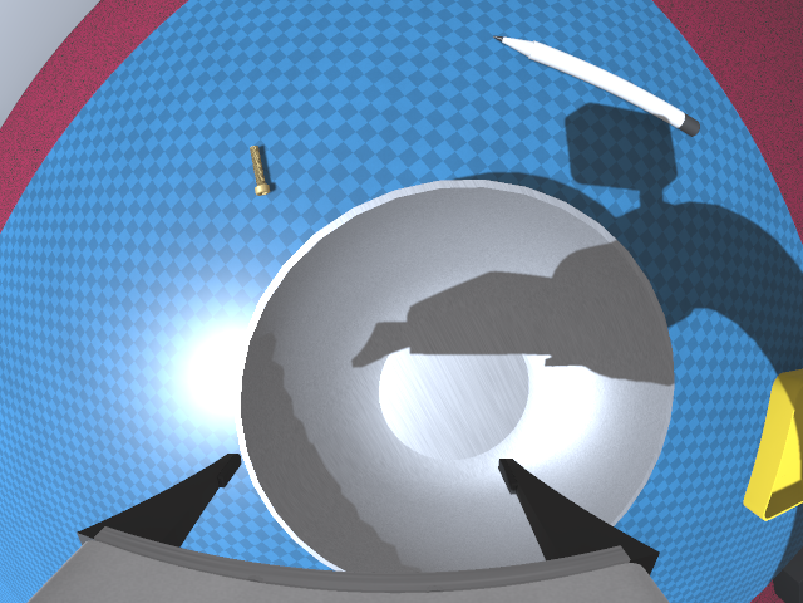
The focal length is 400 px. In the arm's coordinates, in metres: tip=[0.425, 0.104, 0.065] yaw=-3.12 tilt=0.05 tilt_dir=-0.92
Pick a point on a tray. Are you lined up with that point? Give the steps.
Tray: at (774, 449)
Spot straight below the gripper: (380, 400)
Error right in the image: about 0.290 m
Error up in the image: about -0.058 m
Image right, in the arm's axes = (cos(yaw), sin(yaw)) = (cos(-3.12), sin(-3.12)) = (-1.000, -0.022)
Image up, in the arm's axes = (-sin(yaw), cos(yaw)) = (0.022, -1.000)
Move = error right * image right + error up * image up = 0.290 * (-1.000, -0.022) + (-0.058) * (0.022, -1.000) = (-0.291, 0.052) m
New position = tip + move = (0.425, 0.104) + (-0.291, 0.052) = (0.134, 0.156) m
Distance to move = sqrt((-0.291)^2 + 0.052^2) = 0.296 m
Lined up (within 0.02 m)? 0.296 >= 0.02, so no
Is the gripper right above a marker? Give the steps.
Marker: at (604, 82)
Spot straight below the gripper: (380, 400)
Error right in the image: about 0.125 m
Error up in the image: about 0.174 m
Image right, in the arm's axes = (cos(yaw), sin(yaw)) = (cos(-3.12), sin(-3.12)) = (-1.000, -0.022)
Image up, in the arm's axes = (-sin(yaw), cos(yaw)) = (0.022, -1.000)
Move = error right * image right + error up * image up = 0.125 * (-1.000, -0.022) + 0.174 * (0.022, -1.000) = (-0.121, -0.177) m
New position = tip + move = (0.425, 0.104) + (-0.121, -0.177) = (0.304, -0.073) m
Distance to move = sqrt((-0.121)^2 + (-0.177)^2) = 0.214 m
Lined up (within 0.02 m)? 0.214 >= 0.02, so no
